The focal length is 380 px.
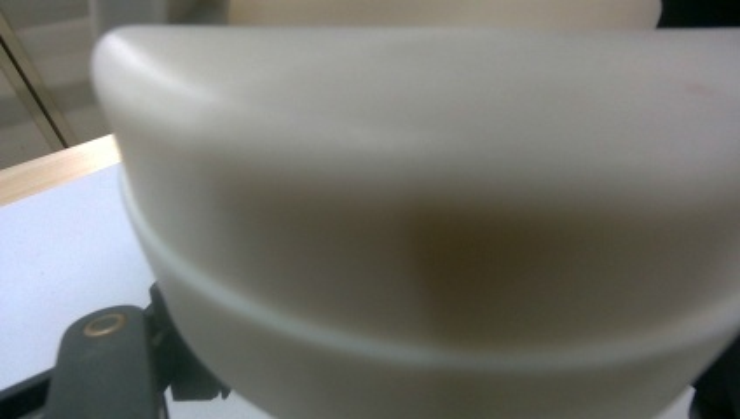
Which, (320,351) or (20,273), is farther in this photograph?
(20,273)

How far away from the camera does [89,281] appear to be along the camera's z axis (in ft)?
0.540

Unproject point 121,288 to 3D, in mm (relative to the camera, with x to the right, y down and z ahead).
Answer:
(-107, 34, 162)

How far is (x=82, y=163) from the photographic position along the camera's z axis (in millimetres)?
289

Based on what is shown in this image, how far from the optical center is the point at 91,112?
1169 mm

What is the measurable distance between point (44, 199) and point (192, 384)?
21.6 centimetres

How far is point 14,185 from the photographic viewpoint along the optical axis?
266 millimetres

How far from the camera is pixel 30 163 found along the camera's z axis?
289 mm

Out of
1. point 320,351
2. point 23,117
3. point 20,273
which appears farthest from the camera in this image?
point 23,117

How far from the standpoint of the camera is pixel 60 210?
205mm

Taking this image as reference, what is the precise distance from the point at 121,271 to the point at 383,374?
16.3cm

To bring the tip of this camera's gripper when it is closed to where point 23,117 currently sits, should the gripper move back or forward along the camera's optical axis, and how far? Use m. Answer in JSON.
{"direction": "forward", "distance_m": 0.935}

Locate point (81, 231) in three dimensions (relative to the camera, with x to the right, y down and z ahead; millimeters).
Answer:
(-147, 11, 191)

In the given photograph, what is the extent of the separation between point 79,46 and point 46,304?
1.272 metres

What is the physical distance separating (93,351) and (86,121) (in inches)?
56.13

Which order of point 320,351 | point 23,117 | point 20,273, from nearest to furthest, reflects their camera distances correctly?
point 320,351 → point 20,273 → point 23,117

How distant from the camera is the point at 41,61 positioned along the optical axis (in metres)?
1.032

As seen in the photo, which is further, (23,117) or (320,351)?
(23,117)

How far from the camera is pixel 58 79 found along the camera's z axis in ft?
3.528

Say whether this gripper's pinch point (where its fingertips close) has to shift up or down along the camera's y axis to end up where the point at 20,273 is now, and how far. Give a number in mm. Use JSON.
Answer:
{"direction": "down", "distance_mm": 21}

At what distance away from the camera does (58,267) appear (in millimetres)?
171

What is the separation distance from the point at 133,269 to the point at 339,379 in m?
0.154

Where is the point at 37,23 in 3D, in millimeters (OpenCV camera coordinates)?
(-880, -493, 997)

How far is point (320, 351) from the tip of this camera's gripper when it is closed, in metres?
0.062
